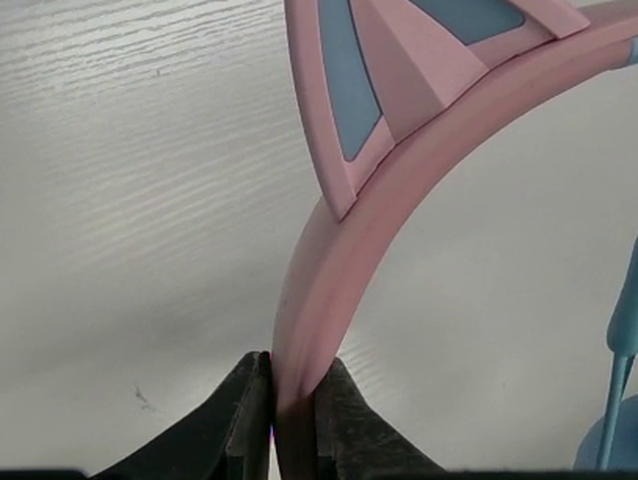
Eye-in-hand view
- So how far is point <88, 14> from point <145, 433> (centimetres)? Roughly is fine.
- about 19 cm
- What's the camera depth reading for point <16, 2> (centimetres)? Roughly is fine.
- about 25 cm
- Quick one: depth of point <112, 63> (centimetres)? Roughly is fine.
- about 27 cm
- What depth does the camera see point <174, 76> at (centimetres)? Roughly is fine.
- about 28 cm
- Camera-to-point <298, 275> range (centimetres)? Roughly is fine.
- about 12 cm
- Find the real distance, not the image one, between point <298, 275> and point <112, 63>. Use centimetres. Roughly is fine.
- about 19 cm
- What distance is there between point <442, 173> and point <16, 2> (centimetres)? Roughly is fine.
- about 22 cm
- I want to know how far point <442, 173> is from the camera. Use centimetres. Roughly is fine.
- about 11 cm
